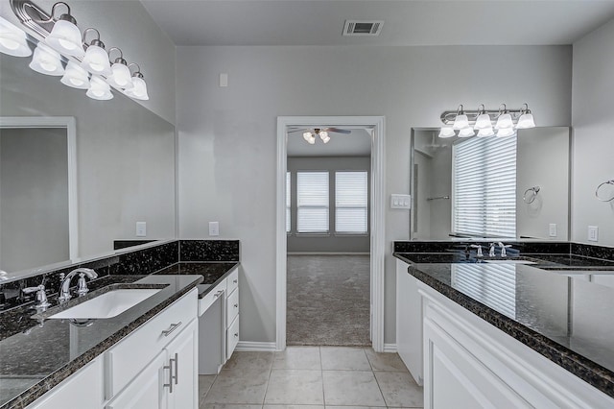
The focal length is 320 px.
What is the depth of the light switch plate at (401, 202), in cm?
280.5
